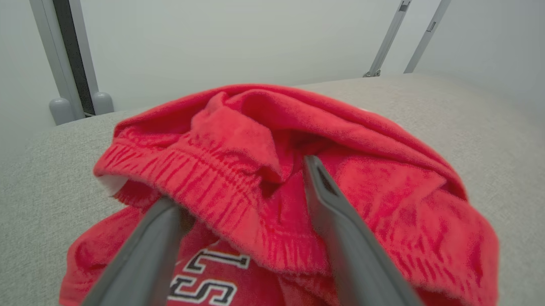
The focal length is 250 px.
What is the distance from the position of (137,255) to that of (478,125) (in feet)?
1.784

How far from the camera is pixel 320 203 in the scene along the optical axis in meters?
0.082

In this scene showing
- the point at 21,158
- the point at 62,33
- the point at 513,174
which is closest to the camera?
the point at 21,158

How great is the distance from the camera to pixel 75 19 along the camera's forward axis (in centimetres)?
41.3

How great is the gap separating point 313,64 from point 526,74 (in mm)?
612

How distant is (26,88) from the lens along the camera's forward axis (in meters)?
0.428

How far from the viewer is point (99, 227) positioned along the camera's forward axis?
0.145m

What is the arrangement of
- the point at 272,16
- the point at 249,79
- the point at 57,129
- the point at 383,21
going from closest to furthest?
the point at 57,129
the point at 272,16
the point at 249,79
the point at 383,21

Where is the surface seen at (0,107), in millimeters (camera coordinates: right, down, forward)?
(-527, -88, 417)

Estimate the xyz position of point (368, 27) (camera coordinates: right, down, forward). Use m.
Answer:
(0.354, -0.467, 0.915)

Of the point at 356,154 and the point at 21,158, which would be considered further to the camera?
the point at 21,158

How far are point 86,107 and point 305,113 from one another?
24.17 inches

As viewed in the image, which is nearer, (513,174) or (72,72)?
(513,174)

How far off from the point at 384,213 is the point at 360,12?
928mm

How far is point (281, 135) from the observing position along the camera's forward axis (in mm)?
115

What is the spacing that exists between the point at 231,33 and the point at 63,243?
589 mm

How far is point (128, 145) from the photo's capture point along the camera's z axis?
101 mm

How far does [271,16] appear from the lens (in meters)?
0.652

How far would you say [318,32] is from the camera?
2.585 ft

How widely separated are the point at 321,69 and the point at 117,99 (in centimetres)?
68.9

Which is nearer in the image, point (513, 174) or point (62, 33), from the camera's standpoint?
point (513, 174)

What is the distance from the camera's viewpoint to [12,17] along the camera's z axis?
35.6cm

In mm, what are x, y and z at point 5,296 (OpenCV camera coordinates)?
(-171, 93, 137)
